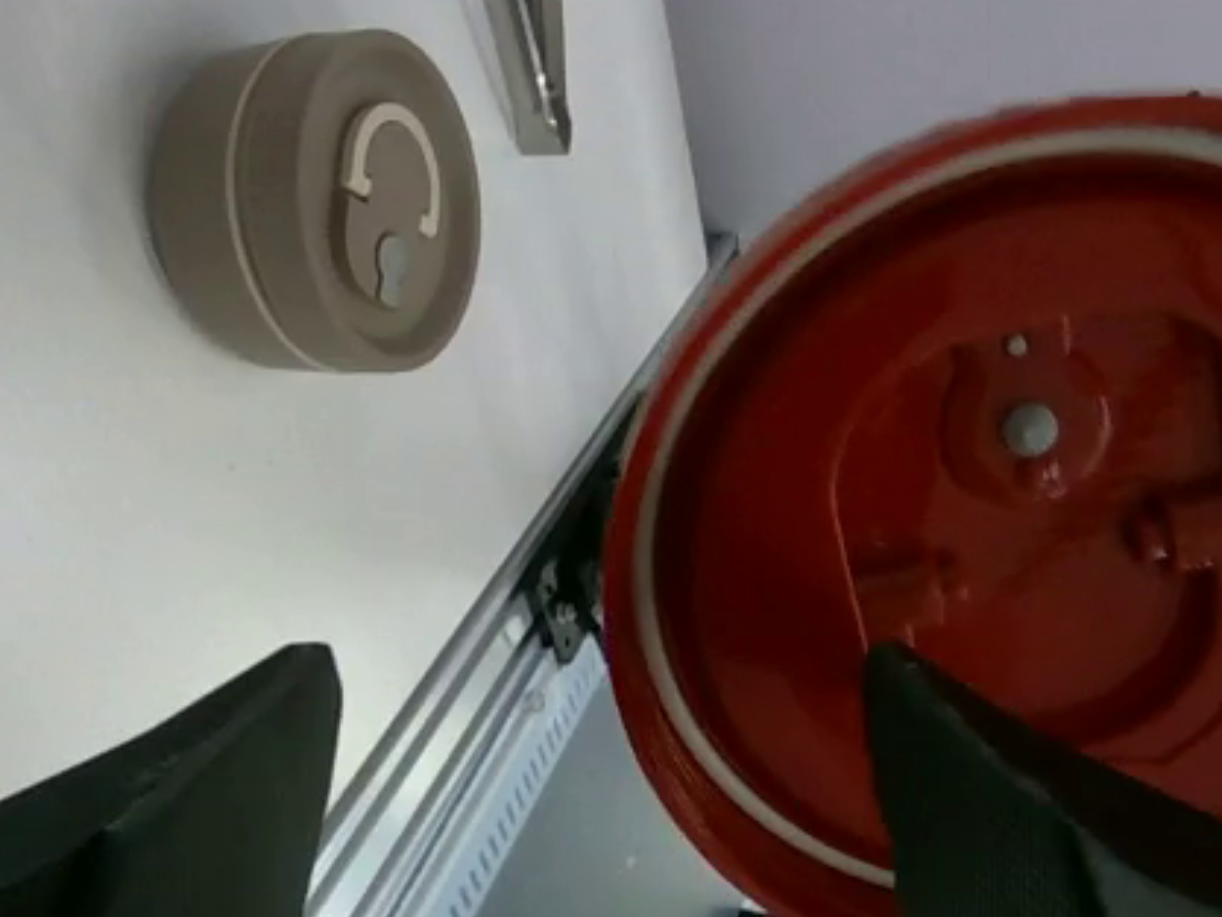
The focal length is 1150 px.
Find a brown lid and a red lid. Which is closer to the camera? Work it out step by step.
Brown lid: at (315, 194), depth ≈ 36.0 cm
Red lid: at (1097, 402), depth ≈ 14.6 cm
Comparison: 14.6 < 36.0
Closer: red lid
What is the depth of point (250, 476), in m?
0.43
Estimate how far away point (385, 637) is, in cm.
51.5
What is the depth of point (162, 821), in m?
0.09
